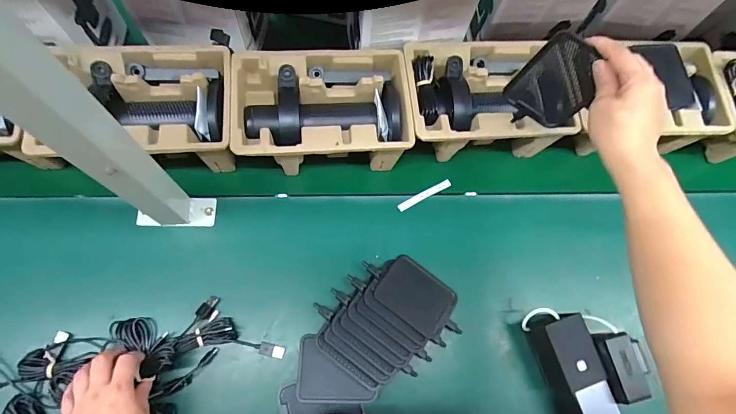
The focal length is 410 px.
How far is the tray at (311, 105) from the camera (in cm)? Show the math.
Edge pixels: (230, 112), (412, 112)
Real size ≈ 24.3 cm
Size in the image = 412 − 230 = 182 px
Distance = focal length × real size ÷ size in the image = 410 × 24.3 ÷ 182 = 54.7 cm
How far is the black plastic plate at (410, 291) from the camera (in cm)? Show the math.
Edge pixels: (384, 272), (449, 321)
Real size ≈ 10.7 cm
Size in the image = √((449 − 384)² + (321 − 272)²) = 81 px
Distance = focal length × real size ÷ size in the image = 410 × 10.7 ÷ 81 = 54.2 cm
